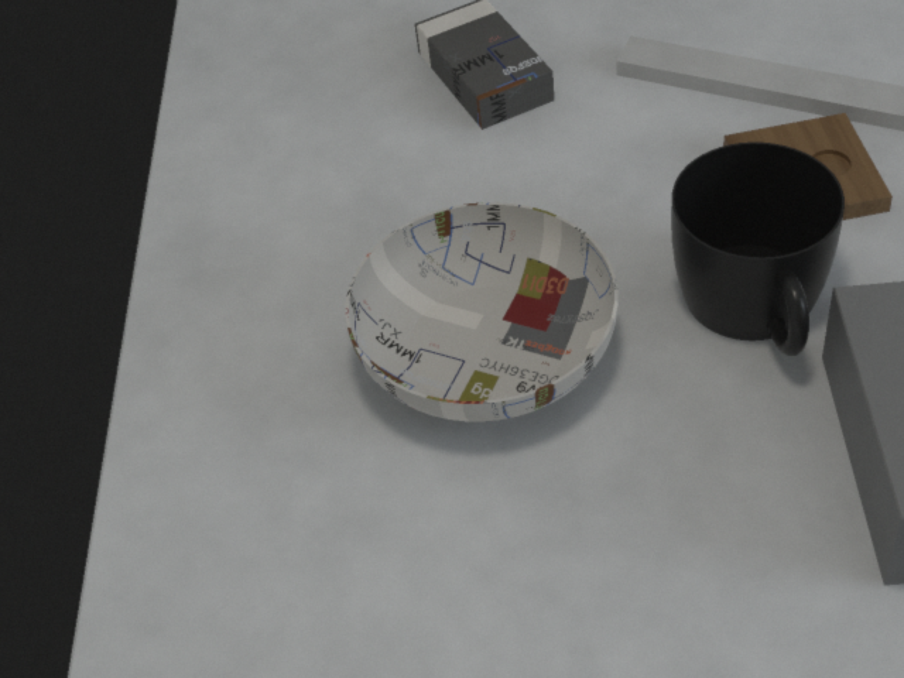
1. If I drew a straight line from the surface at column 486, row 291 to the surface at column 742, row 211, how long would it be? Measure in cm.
15.0 centimeters
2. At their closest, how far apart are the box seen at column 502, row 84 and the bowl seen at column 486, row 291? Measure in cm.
11.6 centimeters
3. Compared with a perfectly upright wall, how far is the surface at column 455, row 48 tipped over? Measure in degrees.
90 degrees
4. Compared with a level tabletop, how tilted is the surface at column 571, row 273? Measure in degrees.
48 degrees
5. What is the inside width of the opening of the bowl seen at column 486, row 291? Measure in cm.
13.9 centimeters
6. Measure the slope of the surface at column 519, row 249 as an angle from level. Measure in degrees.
48 degrees
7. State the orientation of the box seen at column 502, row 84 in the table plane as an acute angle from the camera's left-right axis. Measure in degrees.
64 degrees
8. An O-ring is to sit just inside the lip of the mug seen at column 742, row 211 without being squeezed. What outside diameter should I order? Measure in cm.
8.5 centimeters
